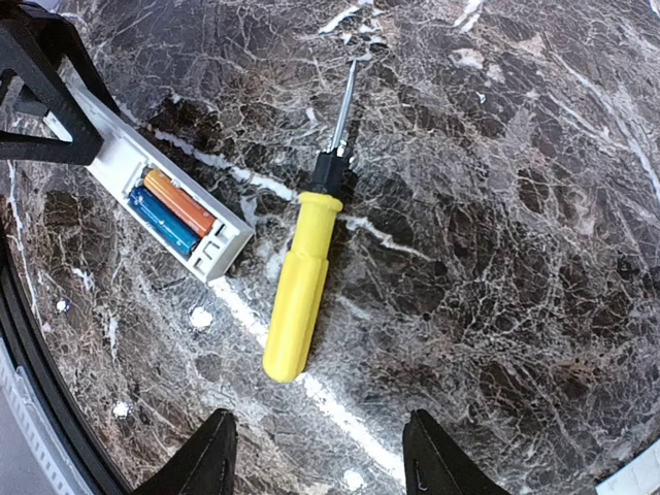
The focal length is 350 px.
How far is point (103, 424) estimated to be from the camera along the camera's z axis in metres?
0.194

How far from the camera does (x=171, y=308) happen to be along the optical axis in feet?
0.590

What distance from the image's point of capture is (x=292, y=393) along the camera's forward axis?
0.509 feet

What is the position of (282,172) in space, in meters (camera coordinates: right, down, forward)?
(-0.018, -0.036, 0.166)

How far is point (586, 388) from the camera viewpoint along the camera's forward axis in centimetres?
11.5

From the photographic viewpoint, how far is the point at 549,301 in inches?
4.91

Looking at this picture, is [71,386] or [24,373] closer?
[71,386]

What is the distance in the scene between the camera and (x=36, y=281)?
0.230 m

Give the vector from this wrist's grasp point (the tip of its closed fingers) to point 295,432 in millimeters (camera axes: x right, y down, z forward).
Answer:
(-12, 36, 59)

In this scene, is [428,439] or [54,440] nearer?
[428,439]

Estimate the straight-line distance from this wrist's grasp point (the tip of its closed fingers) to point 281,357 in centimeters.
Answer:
5.1

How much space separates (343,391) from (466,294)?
0.068 meters

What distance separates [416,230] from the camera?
0.475 ft

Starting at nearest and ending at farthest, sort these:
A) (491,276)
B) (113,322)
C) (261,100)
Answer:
(491,276) → (261,100) → (113,322)

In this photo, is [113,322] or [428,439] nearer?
[428,439]

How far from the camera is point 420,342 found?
0.140 metres

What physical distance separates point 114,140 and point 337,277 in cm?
13.2

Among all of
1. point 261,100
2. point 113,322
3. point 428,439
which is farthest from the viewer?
point 113,322

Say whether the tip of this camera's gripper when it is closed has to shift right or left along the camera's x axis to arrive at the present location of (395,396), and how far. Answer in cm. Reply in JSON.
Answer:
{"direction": "right", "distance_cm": 3.2}

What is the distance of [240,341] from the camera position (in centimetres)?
16.5

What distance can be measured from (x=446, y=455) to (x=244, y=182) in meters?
0.147

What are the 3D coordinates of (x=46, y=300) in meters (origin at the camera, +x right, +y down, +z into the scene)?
(-0.219, 0.042, 0.223)

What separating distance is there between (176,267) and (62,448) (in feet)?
0.696

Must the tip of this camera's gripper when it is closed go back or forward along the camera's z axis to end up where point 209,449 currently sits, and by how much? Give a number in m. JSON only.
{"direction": "back", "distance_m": 0.023}

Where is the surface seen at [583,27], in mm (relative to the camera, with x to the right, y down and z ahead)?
(137, -115, 123)

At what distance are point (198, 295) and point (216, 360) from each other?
35mm

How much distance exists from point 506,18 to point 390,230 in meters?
0.129
